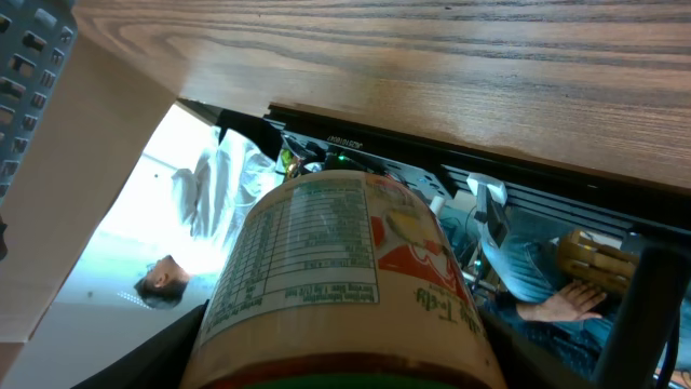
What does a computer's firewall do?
It filters network traffic to block unwanted connections.

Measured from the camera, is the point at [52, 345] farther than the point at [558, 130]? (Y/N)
Y

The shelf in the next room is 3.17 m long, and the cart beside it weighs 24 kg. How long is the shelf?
The shelf is 3.17 m long.

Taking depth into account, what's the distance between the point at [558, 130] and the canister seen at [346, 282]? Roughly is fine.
around 18 cm

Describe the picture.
A rounded canister with a printed label is seen close up near a wood-grain surface, with people in the background and the view tipped over.

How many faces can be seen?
Just one.

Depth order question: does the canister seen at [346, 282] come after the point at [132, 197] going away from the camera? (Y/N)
N

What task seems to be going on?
A gripper seems to be holding and moving a labelled canister.

